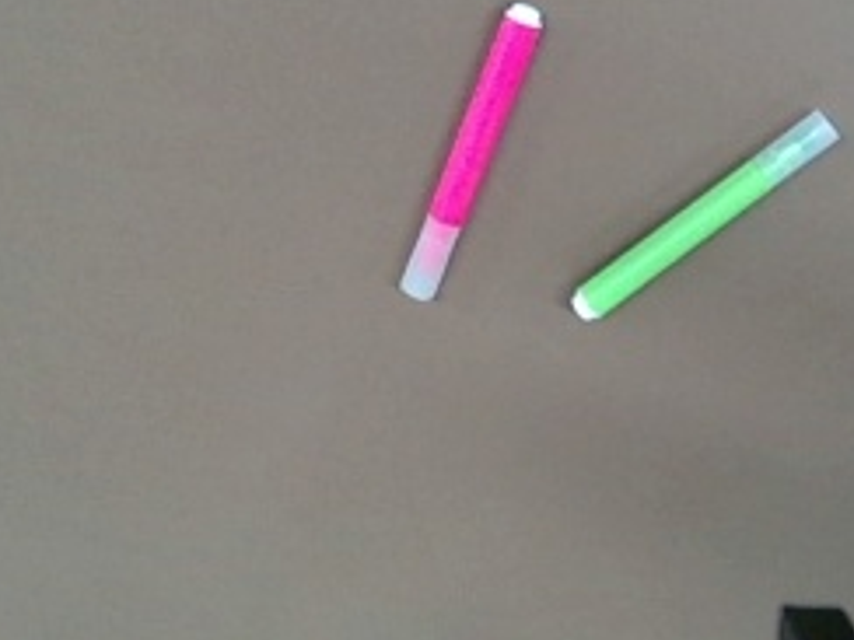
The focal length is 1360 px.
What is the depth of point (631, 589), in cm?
62.3
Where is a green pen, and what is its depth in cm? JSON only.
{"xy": [743, 190], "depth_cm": 56.5}
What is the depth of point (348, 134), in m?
0.573
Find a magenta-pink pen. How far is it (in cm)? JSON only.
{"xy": [512, 54], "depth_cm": 55.2}
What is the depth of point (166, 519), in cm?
61.9
